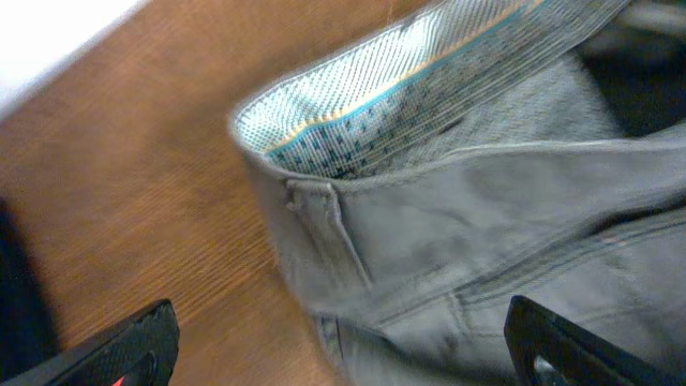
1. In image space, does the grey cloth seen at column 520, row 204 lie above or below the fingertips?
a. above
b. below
a
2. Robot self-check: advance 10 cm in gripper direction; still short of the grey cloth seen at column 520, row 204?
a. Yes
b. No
b
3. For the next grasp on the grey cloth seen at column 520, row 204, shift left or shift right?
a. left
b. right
b
